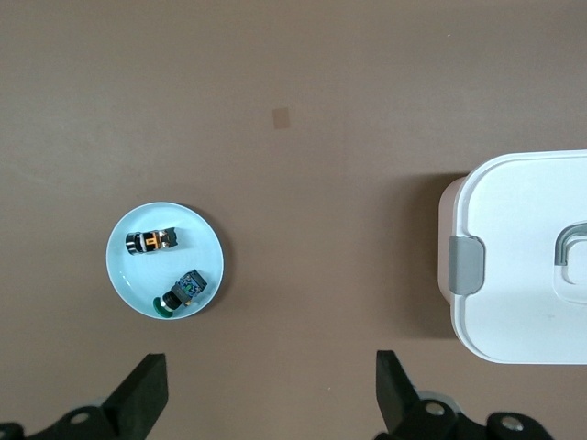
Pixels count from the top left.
Question: Is the white lidded box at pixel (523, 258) on the gripper's right or left side?
Answer: Right

Question: Is the orange switch on the gripper's right or left side?
Answer: Left

Question: if the hand moves 32 in straight ahead, does it still fall short of the orange switch
Write 1 for yes and 0 for no.
Answer: 0

